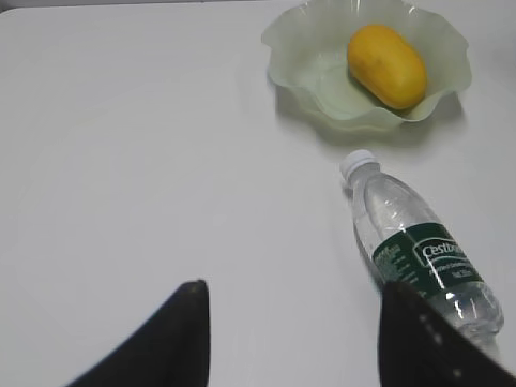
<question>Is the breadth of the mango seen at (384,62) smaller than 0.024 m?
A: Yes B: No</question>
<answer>B</answer>
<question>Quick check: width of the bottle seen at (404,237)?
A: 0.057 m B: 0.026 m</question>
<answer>A</answer>
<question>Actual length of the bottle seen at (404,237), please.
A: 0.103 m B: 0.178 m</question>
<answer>B</answer>
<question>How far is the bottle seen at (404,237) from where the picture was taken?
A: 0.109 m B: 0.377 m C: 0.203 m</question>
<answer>B</answer>
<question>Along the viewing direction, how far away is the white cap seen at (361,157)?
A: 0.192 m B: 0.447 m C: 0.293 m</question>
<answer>B</answer>
